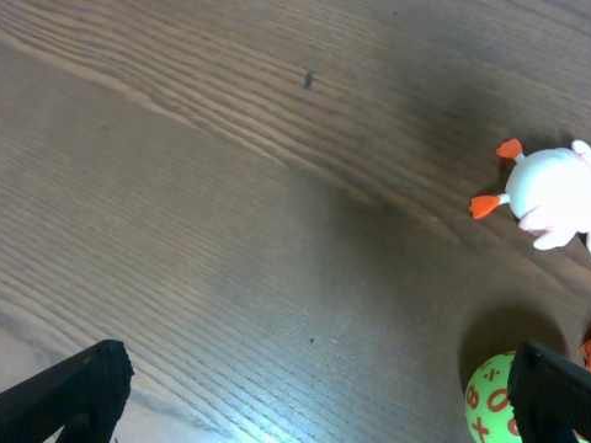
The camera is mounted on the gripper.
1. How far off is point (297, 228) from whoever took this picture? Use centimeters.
Estimated at 28.9 centimeters.
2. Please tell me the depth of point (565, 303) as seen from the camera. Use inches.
10.1 inches.
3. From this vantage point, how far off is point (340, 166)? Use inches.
Looks like 11.6 inches.
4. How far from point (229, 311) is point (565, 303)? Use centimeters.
Roughly 22.6 centimeters in a straight line.
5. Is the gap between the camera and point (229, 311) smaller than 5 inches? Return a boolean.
False
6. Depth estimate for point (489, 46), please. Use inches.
12.0 inches.
